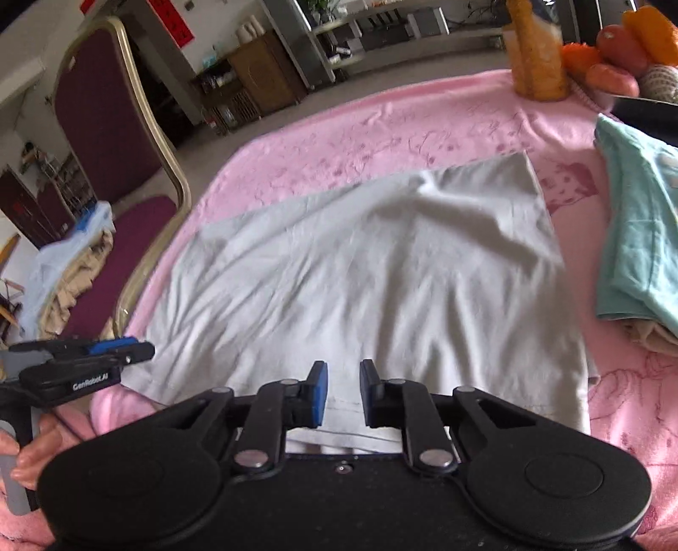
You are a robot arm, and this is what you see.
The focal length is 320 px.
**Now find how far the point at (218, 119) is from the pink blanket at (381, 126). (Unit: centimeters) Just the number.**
247.1

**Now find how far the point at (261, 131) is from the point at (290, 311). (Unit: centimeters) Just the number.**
215.0

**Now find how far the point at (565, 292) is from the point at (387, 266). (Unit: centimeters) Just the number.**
14.1

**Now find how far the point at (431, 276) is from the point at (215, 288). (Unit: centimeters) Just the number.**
23.6

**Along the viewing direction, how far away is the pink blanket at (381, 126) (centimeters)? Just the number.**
42.2

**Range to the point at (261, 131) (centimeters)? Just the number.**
198.7

